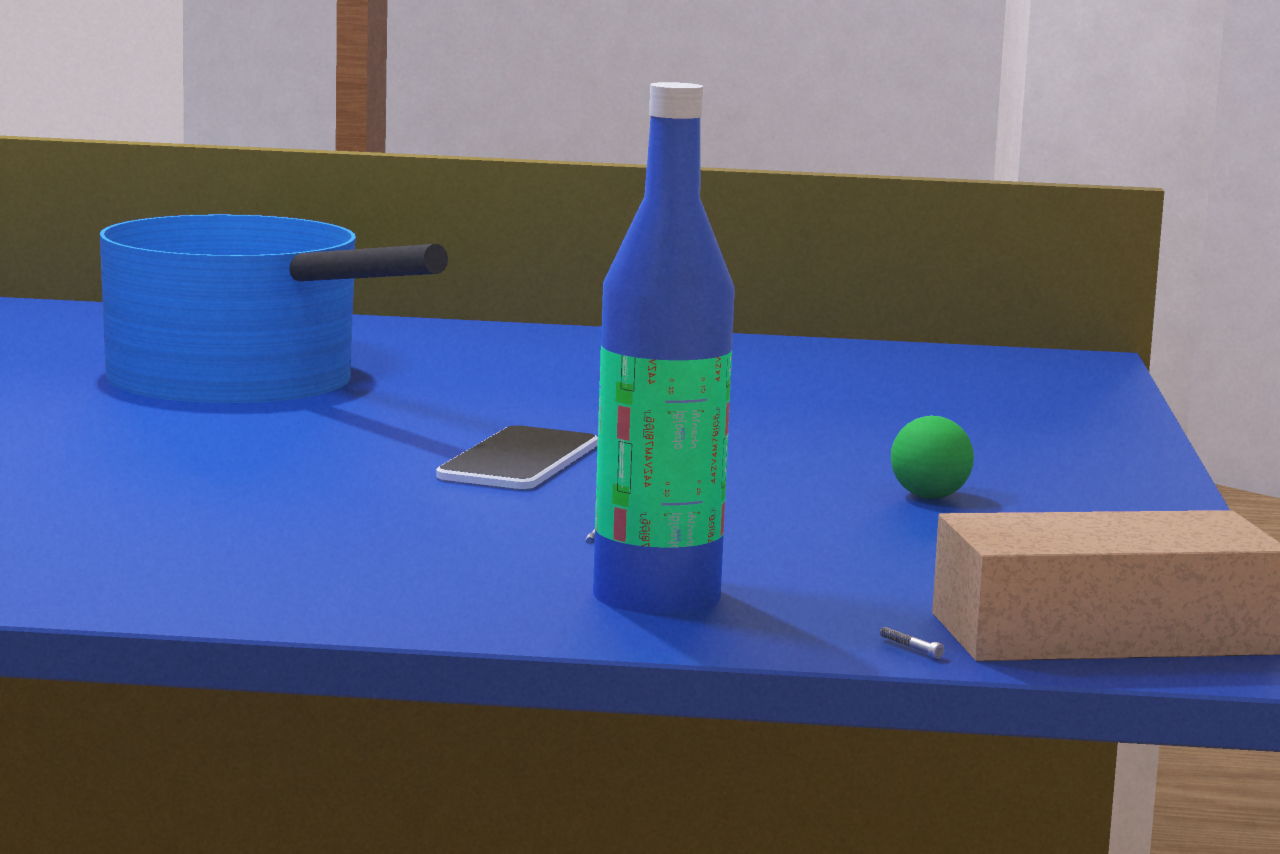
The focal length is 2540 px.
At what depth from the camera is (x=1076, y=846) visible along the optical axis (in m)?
2.372

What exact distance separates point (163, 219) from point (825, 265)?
586 mm

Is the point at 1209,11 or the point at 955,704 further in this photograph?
the point at 1209,11

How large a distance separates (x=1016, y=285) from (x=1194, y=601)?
86.7cm

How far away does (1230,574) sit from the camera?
55.80 inches

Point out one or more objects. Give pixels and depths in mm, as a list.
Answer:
- pot [237,304]: 1926 mm
- ball [932,457]: 1712 mm

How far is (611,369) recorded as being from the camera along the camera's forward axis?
1.451 meters

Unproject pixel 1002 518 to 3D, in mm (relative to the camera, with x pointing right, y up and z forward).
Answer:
(209, -53, 1466)

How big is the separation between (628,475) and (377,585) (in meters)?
0.170

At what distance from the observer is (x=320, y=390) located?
1985 mm

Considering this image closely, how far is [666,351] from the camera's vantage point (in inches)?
56.39

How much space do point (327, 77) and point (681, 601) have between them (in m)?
5.288

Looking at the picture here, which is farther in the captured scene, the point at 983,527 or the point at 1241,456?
the point at 1241,456

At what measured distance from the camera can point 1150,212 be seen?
2231 millimetres

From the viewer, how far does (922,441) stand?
1.715 metres

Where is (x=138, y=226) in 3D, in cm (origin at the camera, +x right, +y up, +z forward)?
(-40.8, 16.3, 206.2)

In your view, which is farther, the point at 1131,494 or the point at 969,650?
the point at 1131,494

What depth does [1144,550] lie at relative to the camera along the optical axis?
4.628 feet
